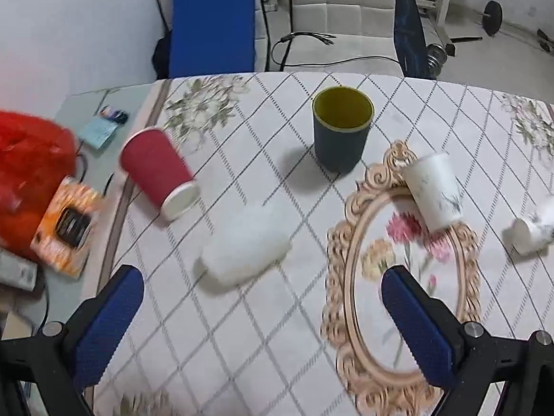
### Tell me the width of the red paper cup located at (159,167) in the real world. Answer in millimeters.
Just about 75 mm.

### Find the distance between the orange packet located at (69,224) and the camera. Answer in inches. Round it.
The depth is 15 in.

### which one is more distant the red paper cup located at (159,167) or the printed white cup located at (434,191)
My answer is the red paper cup.

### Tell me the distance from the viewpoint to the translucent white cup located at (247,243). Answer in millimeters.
The depth is 313 mm.

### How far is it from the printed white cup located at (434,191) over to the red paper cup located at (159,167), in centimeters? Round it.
approx 35 cm

